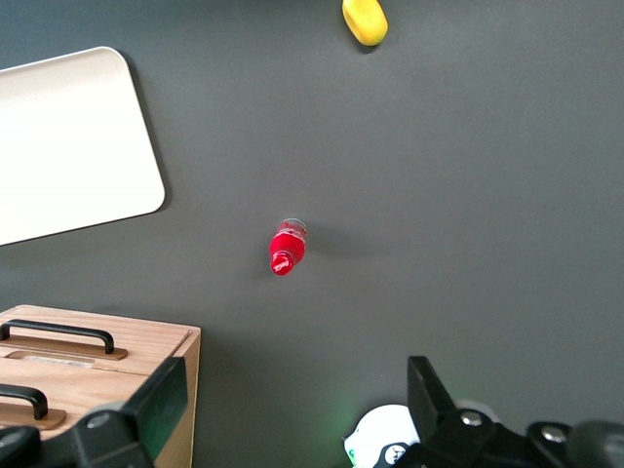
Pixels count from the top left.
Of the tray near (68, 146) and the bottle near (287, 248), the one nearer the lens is the bottle.
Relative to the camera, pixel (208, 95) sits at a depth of 60.3 cm.
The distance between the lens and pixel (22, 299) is 67.1 cm.
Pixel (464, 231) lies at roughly 64.7 cm from the camera.
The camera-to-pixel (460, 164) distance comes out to 62.4 cm.
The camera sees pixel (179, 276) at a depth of 66.3 cm.
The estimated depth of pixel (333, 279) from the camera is 66.5 cm.
